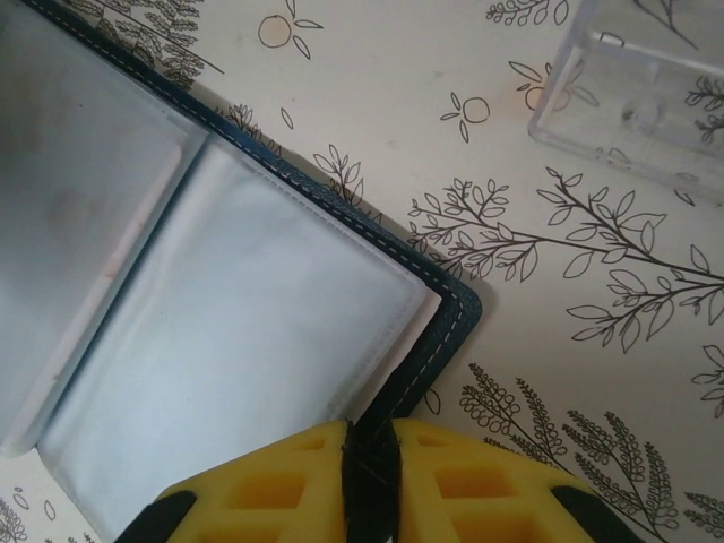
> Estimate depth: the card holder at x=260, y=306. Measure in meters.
0.09 m
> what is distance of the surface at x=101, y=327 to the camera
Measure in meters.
0.11 m
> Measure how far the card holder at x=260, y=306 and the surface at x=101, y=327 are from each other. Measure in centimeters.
4 cm
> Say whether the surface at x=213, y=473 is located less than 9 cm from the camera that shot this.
yep
